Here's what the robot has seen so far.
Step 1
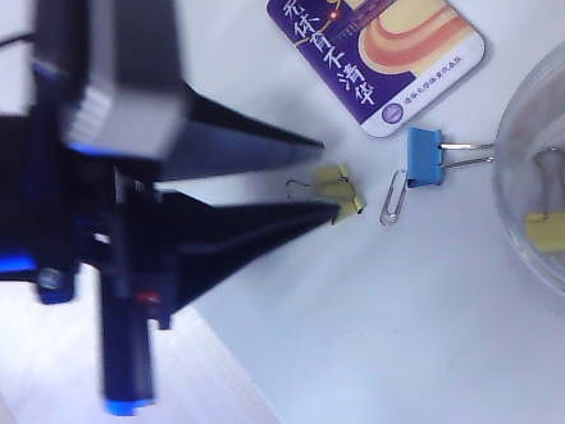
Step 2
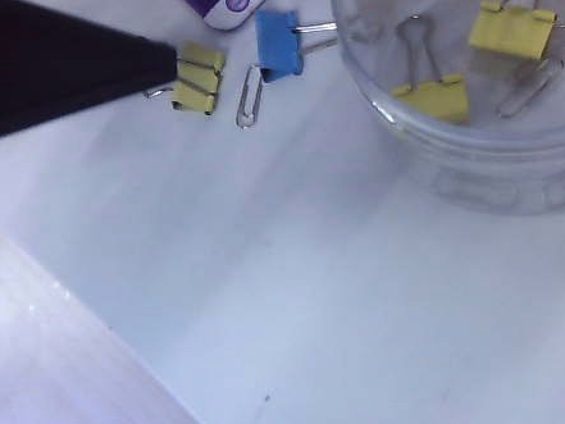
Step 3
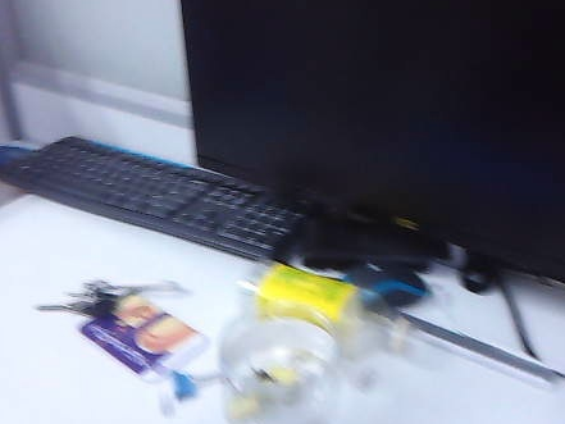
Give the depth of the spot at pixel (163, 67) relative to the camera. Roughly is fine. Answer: About 80 cm.
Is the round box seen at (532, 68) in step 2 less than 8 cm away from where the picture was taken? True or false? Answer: False.
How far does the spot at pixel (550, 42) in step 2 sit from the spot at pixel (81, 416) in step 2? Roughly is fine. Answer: My estimate is 27 cm.
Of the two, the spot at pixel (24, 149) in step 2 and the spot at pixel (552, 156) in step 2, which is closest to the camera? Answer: The closer one is the spot at pixel (552, 156) in step 2.
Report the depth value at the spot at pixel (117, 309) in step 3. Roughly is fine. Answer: Somewhere near 60 cm.
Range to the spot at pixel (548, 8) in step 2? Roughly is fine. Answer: The spot at pixel (548, 8) in step 2 sits about 20 cm away.
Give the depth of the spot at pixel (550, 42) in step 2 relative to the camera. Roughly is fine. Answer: Maybe 20 cm.
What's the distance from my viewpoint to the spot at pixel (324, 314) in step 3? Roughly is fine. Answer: I'd estimate 51 cm.
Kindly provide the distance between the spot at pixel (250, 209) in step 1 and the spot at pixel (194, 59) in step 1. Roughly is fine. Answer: Around 15 cm, point to point.
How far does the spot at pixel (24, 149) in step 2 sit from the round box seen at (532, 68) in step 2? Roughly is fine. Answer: Roughly 21 cm.
